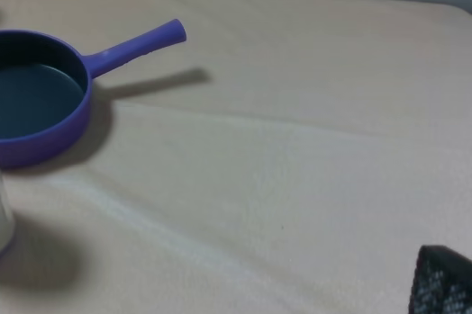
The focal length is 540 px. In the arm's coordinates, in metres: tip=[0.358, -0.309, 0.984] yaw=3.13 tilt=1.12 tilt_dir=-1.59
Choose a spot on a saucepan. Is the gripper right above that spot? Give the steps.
Saucepan: pixel (24, 78)
Spot straight below the gripper: below the picture
Gap right in the picture: about -0.151 m
Gap up in the picture: about 0.343 m
Picture right, in the arm's axes = (cos(yaw), sin(yaw)) = (cos(3.13), sin(3.13)) = (-1.000, 0.012)
Picture up, in the arm's axes = (-sin(yaw), cos(yaw)) = (-0.012, -1.000)
Move = gap right * picture right + gap up * picture up = -0.151 * (-1.000, 0.012) + 0.343 * (-0.012, -1.000) = (0.147, -0.345) m
Goal = tip + move = (0.358, -0.309) + (0.147, -0.345) = (0.505, -0.654) m
Distance to move = sqrt(0.147^2 + (-0.345)^2) = 0.375 m
Lined up (within 0.02 m)? 0.375 >= 0.02, so no
